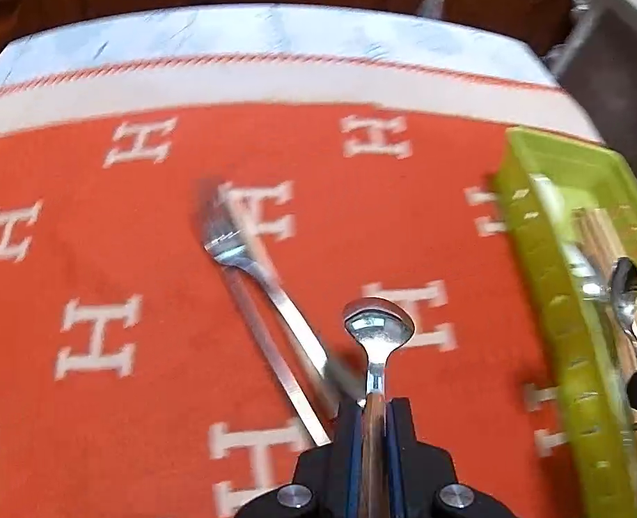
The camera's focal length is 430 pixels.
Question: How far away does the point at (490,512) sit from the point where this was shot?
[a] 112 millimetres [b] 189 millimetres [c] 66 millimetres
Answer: c

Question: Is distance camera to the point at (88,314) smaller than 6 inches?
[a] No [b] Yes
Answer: a

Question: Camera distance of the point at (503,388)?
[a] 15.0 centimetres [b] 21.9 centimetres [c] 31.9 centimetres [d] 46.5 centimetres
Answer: b

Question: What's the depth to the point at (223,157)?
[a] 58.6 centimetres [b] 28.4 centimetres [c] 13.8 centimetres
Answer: b

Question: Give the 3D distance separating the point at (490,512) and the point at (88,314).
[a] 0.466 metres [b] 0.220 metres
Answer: b

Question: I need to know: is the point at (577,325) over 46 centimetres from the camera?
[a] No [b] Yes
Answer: a

